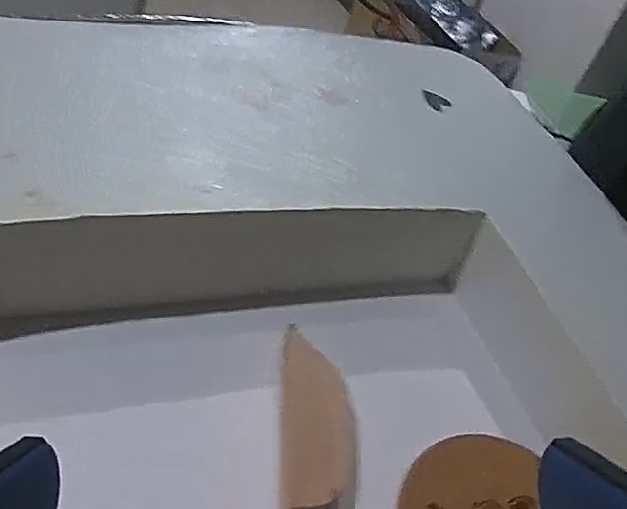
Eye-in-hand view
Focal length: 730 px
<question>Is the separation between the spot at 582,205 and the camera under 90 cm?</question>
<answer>yes</answer>
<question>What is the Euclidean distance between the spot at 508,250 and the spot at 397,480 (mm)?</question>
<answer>Somewhere around 132 mm.</answer>
